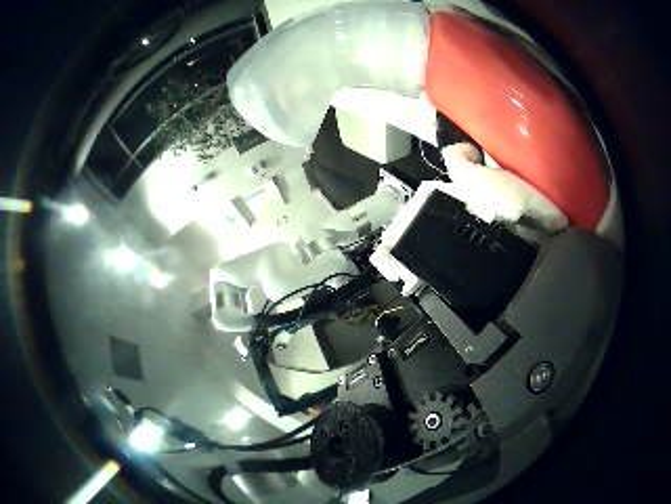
Is the camera closer to the surface at 208,255 than to the surface at 418,129?
=> No
Need depth of the surface at 386,139 from the camera.
=> Around 2.6 feet
Not the pixel distance, the real one: how far is the surface at 418,129 from the surface at 386,318?
=> Around 3.5 feet
Which one's nearer, the surface at 250,202 or the surface at 386,318?
=> The surface at 386,318
Looking at this photo, what's the depth of the surface at 196,309?
=> Around 8.3 feet
